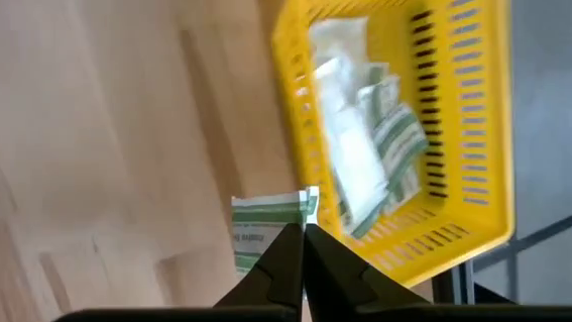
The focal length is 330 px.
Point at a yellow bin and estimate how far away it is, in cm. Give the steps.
Location: (437, 36)
Opposite edges: (294, 143), (510, 138)
Size in the image = √((510 − 294)² + (143 − 138)²) = 216 px
Physical size ≈ 11.4 cm
Depth = focal length × physical size / size in the image = 330 × 11.4 / 216 = 17.4 cm
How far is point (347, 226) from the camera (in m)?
0.190
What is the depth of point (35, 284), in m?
0.155
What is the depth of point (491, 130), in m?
0.176
